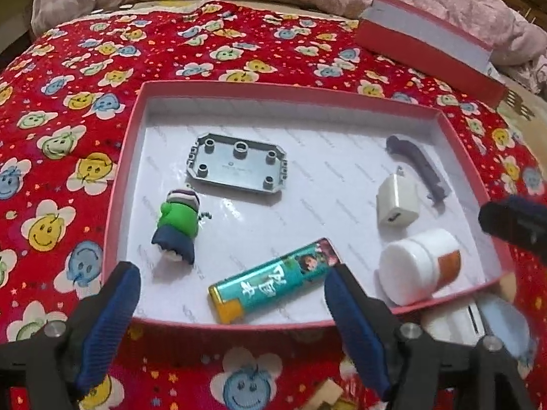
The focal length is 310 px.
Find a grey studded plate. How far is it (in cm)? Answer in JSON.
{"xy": [238, 171], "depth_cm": 21.6}
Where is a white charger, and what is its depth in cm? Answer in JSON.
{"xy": [397, 200], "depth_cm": 18.8}
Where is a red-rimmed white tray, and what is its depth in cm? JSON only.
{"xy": [123, 194], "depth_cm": 17.8}
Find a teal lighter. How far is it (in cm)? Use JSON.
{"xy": [276, 279], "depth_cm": 16.5}
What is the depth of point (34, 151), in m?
0.210
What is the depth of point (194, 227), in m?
0.179
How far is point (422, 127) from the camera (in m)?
0.266
